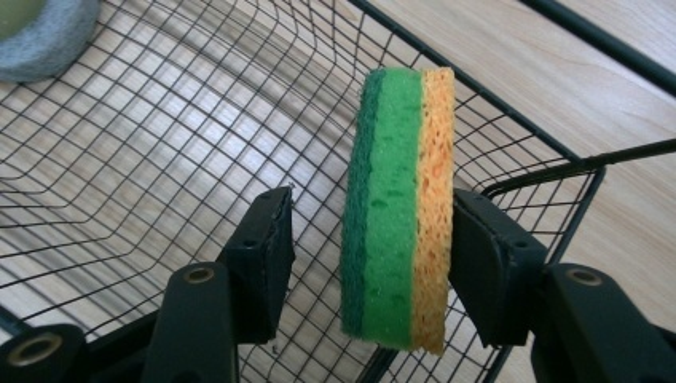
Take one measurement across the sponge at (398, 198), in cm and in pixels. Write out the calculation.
True span ≈ 8.3 cm
Edges: (391, 346), (405, 69)
Apparent span = sqrt((405 - 391)^2 + (346 - 69)^2) = 277 px
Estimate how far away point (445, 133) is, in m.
0.10
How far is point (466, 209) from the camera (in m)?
0.09
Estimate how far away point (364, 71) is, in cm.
20.0
